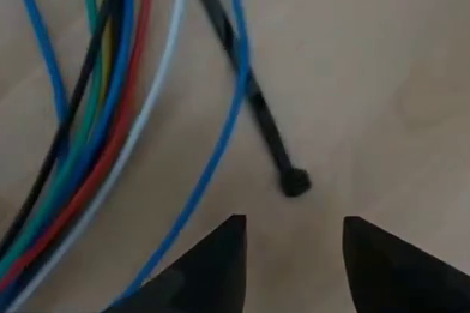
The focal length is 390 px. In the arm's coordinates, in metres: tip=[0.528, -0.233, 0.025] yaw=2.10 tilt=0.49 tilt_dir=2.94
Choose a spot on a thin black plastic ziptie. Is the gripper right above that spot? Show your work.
Thin black plastic ziptie: pixel (295, 178)
Where the gripper would land: (281, 224)
Offset right in the image: about 0.004 m
Offset up in the image: about 0.014 m
Image right, in the arm's axes = (cos(yaw), sin(yaw)) = (cos(2.10), sin(2.10)) = (-0.505, 0.863)
Image up, in the arm's axes = (-sin(yaw), cos(yaw)) = (-0.863, -0.505)
Move = offset right * image right + offset up * image up = 0.004 * (-0.505, 0.863) + 0.014 * (-0.863, -0.505) = (-0.014, -0.004) m
New position = tip + move = (0.528, -0.233) + (-0.014, -0.004) = (0.514, -0.237) m
Length of the move = sqrt((-0.014)^2 + (-0.004)^2) = 0.015 m
Lined up (within 0.02 m)? 0.015 < 0.02, so yes
